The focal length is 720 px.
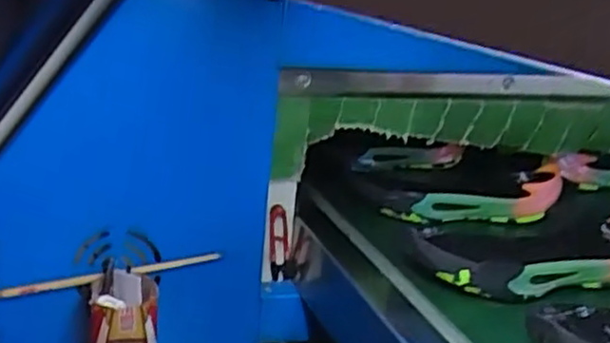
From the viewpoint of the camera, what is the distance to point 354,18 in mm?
639

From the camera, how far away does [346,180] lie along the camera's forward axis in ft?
2.875

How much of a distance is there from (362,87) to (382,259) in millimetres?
192

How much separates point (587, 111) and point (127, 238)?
0.525 m

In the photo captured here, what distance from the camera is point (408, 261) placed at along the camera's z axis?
68.5 cm

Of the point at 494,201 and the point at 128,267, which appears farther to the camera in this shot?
the point at 494,201

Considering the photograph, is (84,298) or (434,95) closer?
(84,298)

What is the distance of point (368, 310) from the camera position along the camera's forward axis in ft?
2.008

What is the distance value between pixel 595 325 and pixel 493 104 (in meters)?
0.311

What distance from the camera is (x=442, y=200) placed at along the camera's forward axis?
823mm

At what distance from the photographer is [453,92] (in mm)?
807

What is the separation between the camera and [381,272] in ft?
2.292

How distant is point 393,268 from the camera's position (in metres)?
0.697

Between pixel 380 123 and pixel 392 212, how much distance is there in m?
0.102

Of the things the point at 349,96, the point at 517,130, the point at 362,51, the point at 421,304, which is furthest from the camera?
the point at 517,130

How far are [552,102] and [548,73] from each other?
3.5 centimetres

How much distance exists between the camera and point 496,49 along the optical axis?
2.502 ft

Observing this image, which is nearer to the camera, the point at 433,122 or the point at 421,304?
the point at 421,304

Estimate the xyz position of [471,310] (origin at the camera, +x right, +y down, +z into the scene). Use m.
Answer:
(0.144, 0.122, 0.633)

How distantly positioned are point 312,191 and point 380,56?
0.726 feet

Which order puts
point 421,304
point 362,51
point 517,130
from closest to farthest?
point 421,304 < point 362,51 < point 517,130

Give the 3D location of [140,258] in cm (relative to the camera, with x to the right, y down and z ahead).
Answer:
(-17.0, 9.0, 72.6)

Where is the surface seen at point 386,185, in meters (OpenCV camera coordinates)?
(0.092, 0.018, 0.846)
